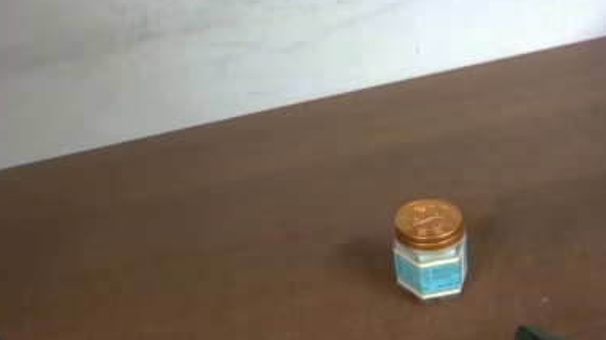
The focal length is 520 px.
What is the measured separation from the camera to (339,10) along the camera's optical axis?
0.58 metres

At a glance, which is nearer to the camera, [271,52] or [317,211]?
[317,211]

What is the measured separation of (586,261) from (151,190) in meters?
0.38

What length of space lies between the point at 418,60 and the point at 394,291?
35.8 centimetres

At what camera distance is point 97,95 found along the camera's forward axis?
604 mm

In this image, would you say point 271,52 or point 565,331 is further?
point 271,52

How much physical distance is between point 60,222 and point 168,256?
0.15m

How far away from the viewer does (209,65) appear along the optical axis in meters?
0.60

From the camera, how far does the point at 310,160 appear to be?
50.5 centimetres

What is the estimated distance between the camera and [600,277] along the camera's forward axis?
0.32 m

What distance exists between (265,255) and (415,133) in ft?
0.68

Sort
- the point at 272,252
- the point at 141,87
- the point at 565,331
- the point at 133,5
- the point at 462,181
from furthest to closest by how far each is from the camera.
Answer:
the point at 141,87 → the point at 133,5 → the point at 462,181 → the point at 272,252 → the point at 565,331

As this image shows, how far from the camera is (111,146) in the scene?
24.94 inches

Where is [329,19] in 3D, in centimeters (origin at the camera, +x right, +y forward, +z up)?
(2.9, 58.5, 16.9)

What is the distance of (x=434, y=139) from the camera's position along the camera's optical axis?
494 millimetres

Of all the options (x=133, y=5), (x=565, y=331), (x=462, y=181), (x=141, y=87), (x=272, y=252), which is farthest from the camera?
(x=141, y=87)

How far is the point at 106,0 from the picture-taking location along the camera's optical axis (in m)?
0.55

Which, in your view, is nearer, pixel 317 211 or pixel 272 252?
pixel 272 252

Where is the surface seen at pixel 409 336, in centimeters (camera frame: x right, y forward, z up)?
(6.1, 30.6, -9.8)

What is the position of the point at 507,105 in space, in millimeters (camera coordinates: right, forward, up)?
(200, 525, 64)

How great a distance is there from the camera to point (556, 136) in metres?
0.46

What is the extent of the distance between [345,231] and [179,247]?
0.14 meters

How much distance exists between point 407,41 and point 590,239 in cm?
33.0
